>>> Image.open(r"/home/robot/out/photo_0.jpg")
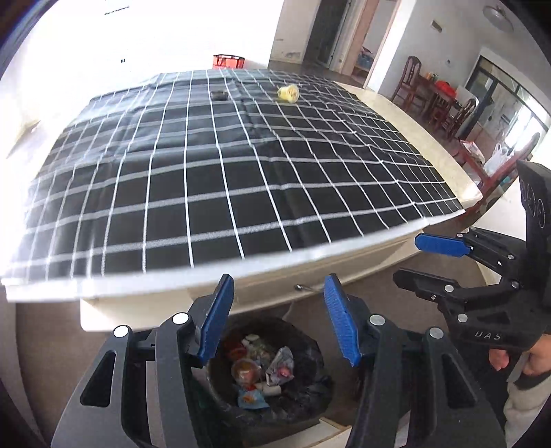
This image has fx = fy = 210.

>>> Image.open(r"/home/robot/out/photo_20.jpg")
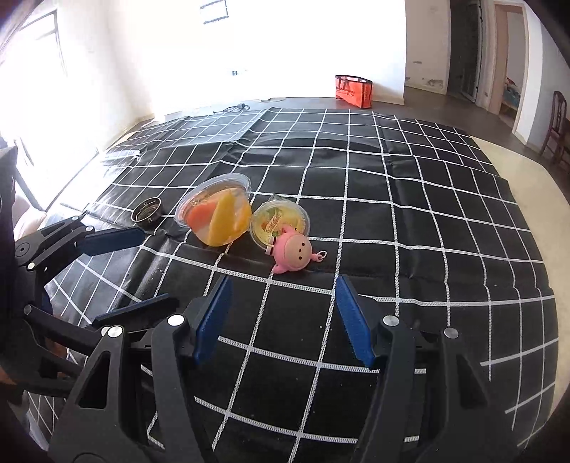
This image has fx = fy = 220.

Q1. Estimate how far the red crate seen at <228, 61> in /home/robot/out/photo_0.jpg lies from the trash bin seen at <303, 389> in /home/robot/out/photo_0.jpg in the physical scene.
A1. 237.0 centimetres.

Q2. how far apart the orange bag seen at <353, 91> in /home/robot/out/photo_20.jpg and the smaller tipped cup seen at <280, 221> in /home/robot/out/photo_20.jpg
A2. 180.7 centimetres.

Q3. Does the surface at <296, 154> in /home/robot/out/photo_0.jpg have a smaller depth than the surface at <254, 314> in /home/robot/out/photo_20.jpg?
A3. No.

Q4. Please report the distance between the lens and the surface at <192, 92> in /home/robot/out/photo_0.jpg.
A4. 39.9 centimetres.

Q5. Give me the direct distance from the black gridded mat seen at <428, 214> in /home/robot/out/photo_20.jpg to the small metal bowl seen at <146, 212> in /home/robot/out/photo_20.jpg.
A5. 31.6 centimetres.

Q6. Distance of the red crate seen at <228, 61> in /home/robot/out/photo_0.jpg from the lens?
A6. 155.3 centimetres.

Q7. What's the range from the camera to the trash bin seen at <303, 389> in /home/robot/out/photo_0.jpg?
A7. 34.5 centimetres.

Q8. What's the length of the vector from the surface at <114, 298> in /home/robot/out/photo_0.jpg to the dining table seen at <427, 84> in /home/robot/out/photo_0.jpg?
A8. 423.7 centimetres.

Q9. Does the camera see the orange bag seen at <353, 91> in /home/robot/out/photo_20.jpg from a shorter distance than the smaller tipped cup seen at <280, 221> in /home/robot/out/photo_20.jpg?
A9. No.

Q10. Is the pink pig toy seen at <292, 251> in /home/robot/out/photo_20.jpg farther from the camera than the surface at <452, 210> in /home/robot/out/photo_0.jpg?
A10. No.

